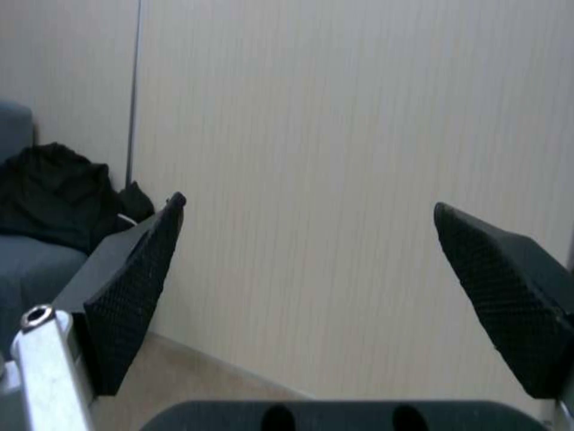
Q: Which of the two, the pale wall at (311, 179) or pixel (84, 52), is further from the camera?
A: Pixel (84, 52).
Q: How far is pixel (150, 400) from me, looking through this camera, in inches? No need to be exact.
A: 32 in.
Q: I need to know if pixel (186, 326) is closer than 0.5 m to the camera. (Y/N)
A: N.
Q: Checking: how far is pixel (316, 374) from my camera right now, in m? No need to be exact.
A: 0.92 m.
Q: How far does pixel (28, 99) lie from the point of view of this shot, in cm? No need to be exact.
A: 116 cm.
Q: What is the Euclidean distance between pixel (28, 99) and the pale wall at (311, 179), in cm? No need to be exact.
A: 117 cm.
